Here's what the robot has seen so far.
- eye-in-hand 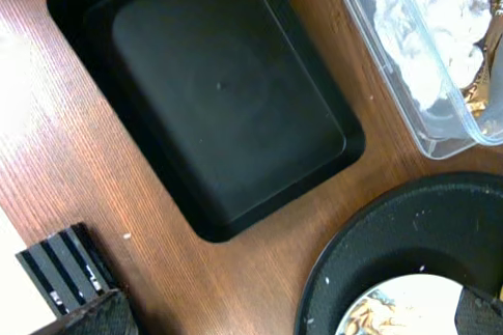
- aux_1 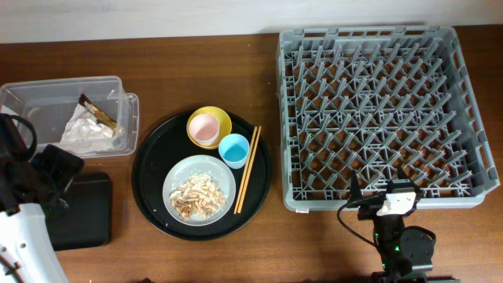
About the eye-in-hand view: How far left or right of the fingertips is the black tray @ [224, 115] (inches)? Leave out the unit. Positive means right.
-3
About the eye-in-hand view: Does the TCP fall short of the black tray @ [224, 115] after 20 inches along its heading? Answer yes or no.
No
